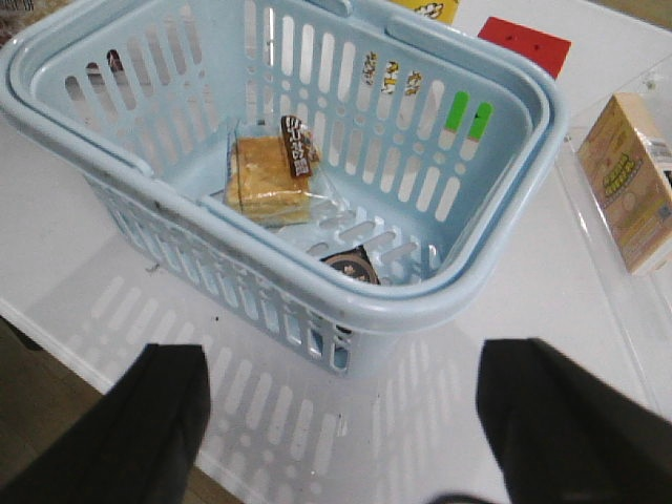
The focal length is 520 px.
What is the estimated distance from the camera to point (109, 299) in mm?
428

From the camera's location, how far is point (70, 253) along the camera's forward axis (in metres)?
0.450

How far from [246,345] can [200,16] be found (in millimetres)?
269

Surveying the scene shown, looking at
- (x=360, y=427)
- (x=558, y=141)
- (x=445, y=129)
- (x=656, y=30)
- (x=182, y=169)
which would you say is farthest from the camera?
(x=656, y=30)

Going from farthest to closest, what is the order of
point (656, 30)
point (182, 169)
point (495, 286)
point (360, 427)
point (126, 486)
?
point (656, 30)
point (182, 169)
point (495, 286)
point (360, 427)
point (126, 486)

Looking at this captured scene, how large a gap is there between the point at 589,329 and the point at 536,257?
77mm

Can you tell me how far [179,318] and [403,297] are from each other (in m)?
0.248

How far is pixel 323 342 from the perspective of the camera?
0.345m

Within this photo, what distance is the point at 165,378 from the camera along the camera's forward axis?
9.8 cm

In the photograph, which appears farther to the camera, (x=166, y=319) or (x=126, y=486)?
(x=166, y=319)

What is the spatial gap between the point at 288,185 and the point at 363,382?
0.571 feet

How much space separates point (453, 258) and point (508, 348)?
0.510ft

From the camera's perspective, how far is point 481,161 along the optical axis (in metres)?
0.390

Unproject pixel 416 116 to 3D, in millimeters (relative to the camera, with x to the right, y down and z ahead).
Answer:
(65, -96, 400)

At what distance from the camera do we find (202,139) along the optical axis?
501mm

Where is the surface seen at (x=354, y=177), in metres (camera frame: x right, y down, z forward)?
(0.020, -0.058, 0.488)

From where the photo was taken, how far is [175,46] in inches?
17.18

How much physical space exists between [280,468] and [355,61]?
30.5 centimetres

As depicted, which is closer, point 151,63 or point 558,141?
point 558,141

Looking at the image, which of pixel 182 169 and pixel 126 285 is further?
pixel 182 169

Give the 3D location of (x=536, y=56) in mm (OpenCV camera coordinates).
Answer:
(198, -179, 509)

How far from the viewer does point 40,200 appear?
480mm

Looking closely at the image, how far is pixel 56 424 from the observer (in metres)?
1.091
